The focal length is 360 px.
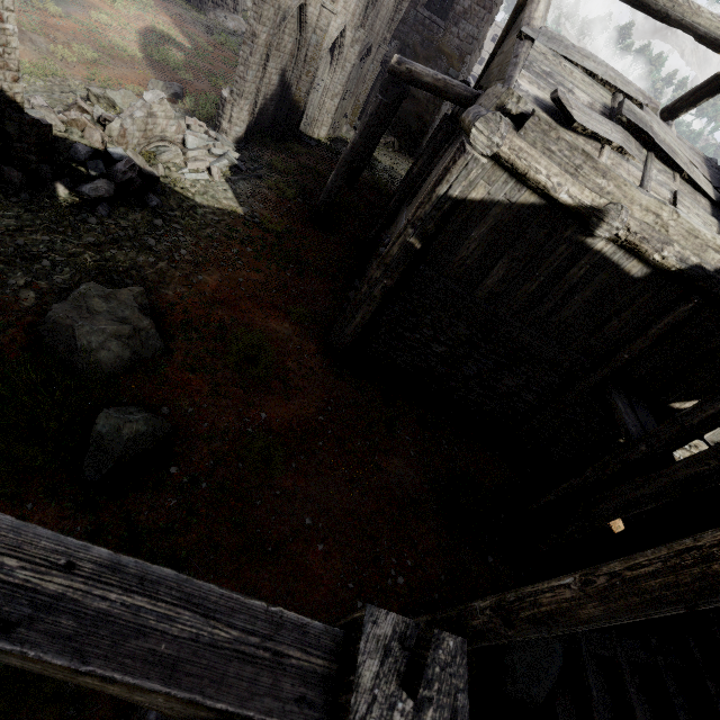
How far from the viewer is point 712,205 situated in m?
6.55

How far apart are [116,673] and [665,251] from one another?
8263mm

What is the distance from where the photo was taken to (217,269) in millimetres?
8242

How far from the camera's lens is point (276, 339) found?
7.77 meters

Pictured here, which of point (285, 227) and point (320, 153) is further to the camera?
point (320, 153)

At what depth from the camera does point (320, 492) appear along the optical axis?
600 centimetres

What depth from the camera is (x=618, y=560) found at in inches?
120

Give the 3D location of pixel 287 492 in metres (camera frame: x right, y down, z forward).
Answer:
(-1.17, 2.13, 5.80)

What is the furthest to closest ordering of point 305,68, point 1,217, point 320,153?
point 320,153 > point 305,68 > point 1,217

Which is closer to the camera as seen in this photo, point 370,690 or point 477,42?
point 370,690

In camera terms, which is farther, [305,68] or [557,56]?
[305,68]

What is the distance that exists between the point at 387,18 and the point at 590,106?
18.1 meters

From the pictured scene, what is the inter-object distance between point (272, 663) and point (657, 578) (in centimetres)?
325

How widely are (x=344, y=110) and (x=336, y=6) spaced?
563 cm

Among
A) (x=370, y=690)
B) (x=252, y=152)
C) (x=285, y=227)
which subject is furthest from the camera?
(x=252, y=152)

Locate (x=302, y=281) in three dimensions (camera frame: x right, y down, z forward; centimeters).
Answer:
(-152, -205, 946)

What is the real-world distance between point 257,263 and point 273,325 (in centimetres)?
208

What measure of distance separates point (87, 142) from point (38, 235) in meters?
3.13

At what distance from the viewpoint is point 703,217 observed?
619 centimetres

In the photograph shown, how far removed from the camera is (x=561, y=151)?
5.72 m

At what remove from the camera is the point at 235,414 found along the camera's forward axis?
6.26m

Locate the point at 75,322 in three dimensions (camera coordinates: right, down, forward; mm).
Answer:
(-4291, -569, 5438)

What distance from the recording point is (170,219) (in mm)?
8523
